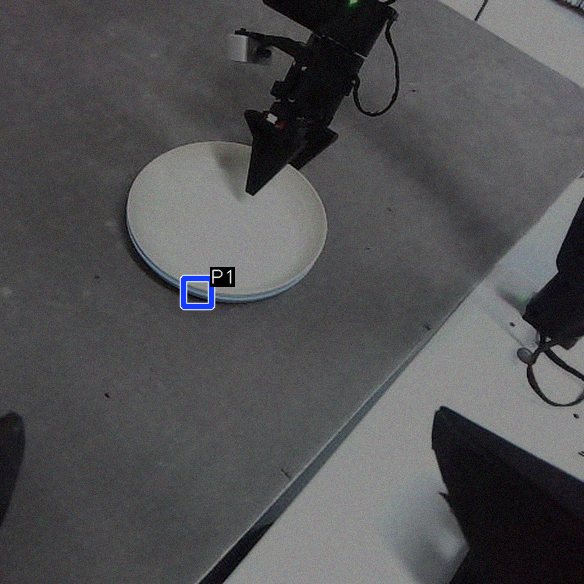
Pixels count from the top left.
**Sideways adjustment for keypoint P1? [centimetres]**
3.2 centimeters left

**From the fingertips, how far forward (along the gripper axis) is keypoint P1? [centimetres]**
37.3 centimeters

